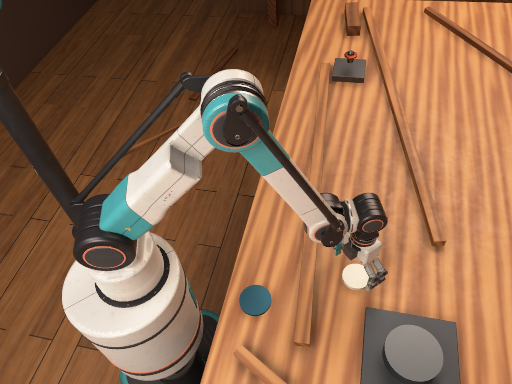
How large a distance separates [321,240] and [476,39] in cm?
142.2

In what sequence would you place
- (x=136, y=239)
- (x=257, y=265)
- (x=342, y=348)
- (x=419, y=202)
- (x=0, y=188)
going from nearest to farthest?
1. (x=136, y=239)
2. (x=342, y=348)
3. (x=257, y=265)
4. (x=419, y=202)
5. (x=0, y=188)

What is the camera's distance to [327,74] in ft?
5.657

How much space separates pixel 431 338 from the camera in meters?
0.987

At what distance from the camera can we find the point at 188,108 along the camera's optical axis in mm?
3002

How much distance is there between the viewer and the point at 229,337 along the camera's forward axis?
108.4cm

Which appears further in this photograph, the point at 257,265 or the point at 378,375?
the point at 257,265

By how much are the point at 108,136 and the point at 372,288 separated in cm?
231.4

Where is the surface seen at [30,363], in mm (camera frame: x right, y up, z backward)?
(-1030, -784, -1914)

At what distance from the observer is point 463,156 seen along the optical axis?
4.642ft

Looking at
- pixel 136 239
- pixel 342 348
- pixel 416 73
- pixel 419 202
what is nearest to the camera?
pixel 136 239

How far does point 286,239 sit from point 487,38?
1.365m

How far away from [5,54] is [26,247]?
5.704 feet

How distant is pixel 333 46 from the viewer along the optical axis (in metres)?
1.898

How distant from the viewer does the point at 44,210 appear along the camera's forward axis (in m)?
2.496

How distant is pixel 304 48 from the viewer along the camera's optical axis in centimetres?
190.6

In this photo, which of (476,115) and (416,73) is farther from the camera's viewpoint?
(416,73)

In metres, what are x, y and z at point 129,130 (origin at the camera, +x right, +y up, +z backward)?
(-0.875, 0.426, -2.899)

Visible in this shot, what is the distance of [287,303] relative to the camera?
1.130 m

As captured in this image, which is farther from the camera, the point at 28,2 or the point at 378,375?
the point at 28,2

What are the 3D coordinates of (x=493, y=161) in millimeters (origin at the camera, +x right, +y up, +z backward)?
(788, 101, -1390)

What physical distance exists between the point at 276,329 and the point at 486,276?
0.587 meters

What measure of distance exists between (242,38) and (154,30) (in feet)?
2.729
